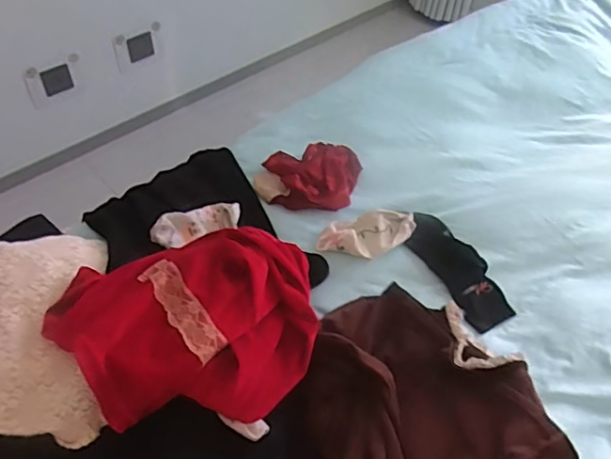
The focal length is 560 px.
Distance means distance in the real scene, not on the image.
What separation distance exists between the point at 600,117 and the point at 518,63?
19.8 centimetres

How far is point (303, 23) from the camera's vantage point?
86.98 inches

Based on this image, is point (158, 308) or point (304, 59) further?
point (304, 59)

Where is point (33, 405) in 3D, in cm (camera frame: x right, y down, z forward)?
(-32.6, 21.1, 66.6)

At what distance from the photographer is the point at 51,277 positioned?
0.731 meters

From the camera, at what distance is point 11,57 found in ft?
4.893

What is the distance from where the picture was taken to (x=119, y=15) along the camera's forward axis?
165.6cm

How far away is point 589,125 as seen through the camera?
1.083 meters

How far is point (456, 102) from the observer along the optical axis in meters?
1.087

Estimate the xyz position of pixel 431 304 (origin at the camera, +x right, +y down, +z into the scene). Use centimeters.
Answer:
(18.7, 11.0, 81.9)

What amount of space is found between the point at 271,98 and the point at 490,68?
99.5cm

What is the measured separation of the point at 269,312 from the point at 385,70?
0.632 metres

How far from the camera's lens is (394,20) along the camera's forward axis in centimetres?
242.2

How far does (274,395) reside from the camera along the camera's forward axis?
2.181 feet

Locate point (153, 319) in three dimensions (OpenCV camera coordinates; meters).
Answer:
(-0.186, 0.110, 0.679)

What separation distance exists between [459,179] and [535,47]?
1.478 feet

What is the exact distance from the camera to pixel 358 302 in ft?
2.619

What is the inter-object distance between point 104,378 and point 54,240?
26.3cm

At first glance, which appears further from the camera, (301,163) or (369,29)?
(369,29)

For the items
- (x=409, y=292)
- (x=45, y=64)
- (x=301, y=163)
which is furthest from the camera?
(x=45, y=64)

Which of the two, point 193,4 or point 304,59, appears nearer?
point 193,4

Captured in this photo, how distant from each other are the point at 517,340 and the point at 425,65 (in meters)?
0.605

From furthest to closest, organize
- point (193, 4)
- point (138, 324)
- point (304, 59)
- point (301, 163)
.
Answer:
point (304, 59) > point (193, 4) > point (301, 163) > point (138, 324)
